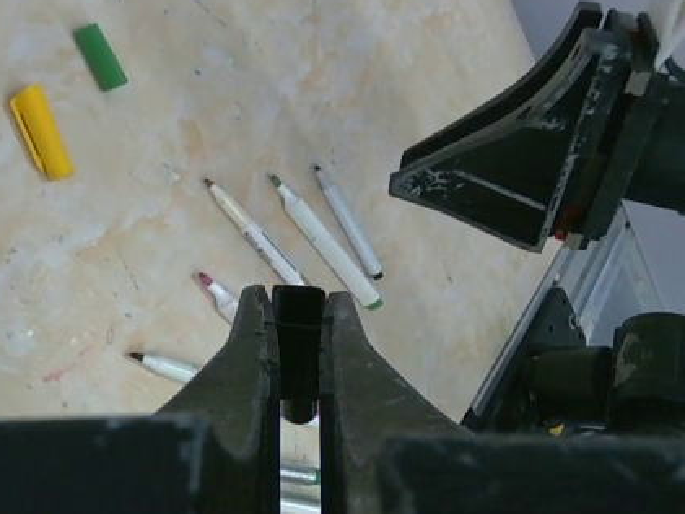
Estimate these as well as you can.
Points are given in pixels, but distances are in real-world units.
(1) How far apart, point to point, are pixel <362, 363> and pixel <26, 209>? Roughly is fine.
Solution: About 219mm.
(2) Find the depth of pixel <619, 230>. Roughly is fine.
Solution: About 740mm.
(3) camera to pixel <26, 209> distance pls
Roughly is fine.
Solution: About 265mm.
(4) How much distance separates the camera from pixel <396, 223>? Roughly is fine.
Solution: About 451mm.
(5) From this vantage point, how far off is pixel <362, 363>? Roughly is fine.
Solution: About 100mm.
(6) Compute the norm of the vector from pixel <619, 230> to pixel <126, 461>. Roughly is fine.
Solution: About 778mm.
